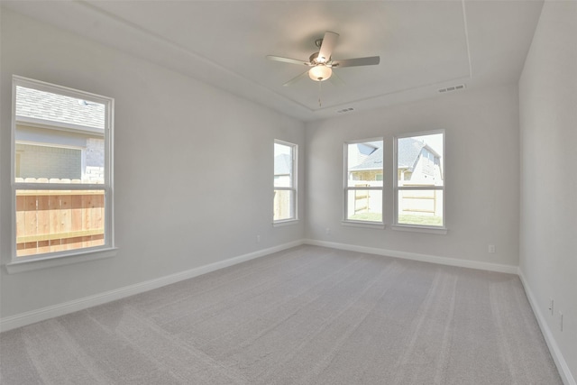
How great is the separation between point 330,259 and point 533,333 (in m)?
2.83

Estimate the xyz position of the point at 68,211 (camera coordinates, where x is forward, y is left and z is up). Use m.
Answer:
(2.76, 2.31, -0.20)

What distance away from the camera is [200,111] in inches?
155

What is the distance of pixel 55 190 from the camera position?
2660mm

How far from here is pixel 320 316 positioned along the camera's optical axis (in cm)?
267

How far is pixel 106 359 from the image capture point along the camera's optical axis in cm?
196

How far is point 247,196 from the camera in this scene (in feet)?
15.6

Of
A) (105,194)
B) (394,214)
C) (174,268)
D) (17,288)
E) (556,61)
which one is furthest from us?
(394,214)

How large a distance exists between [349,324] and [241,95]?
3807mm

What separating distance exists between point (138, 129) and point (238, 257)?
2.52 m

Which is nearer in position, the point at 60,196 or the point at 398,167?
the point at 60,196

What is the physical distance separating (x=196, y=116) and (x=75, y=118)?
1.45 meters

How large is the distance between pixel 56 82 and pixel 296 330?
11.1ft

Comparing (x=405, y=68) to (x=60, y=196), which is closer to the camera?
(x=60, y=196)

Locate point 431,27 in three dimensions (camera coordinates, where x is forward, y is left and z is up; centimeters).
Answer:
(263, -143, 165)

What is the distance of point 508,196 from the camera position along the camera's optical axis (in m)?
3.99

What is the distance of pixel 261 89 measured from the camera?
4.25 meters

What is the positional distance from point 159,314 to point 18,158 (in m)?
1.98

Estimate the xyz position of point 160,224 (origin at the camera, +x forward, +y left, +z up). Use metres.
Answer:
(3.48, 1.69, -0.42)

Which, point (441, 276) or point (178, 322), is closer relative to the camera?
point (178, 322)

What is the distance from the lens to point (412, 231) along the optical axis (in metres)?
4.78

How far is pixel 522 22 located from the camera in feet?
8.22

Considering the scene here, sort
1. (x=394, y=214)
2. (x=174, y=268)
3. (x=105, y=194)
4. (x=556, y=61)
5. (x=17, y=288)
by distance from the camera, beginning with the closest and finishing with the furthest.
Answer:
(x=556, y=61) < (x=17, y=288) < (x=105, y=194) < (x=174, y=268) < (x=394, y=214)
